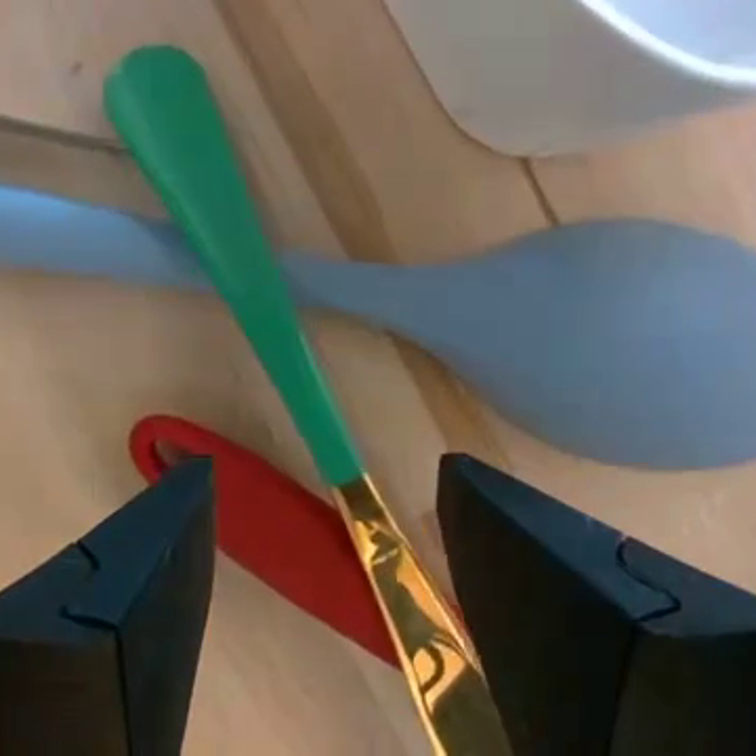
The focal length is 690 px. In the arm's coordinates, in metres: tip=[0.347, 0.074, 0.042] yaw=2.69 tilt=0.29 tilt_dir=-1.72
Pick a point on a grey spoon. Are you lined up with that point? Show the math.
Grey spoon: at (631, 334)
Going straight down, the gripper lands at: (342, 443)
Offset right in the image ~ 0.064 m
Offset up in the image ~ 0.024 m
Image right, in the arm's axes = (cos(yaw), sin(yaw)) = (cos(2.69), sin(2.69)) = (-0.900, 0.436)
Image up, in the arm's axes = (-sin(yaw), cos(yaw)) = (-0.436, -0.900)
Move = offset right * image right + offset up * image up = 0.064 * (-0.900, 0.436) + 0.024 * (-0.436, -0.900) = (-0.068, 0.006) m
Target = tip + move = (0.347, 0.074) + (-0.068, 0.006) = (0.279, 0.080) m
Distance to move = sqrt((-0.068)**2 + 0.006**2) = 0.068 m
Lined up (within 0.02 m)? 0.068 >= 0.02, so no
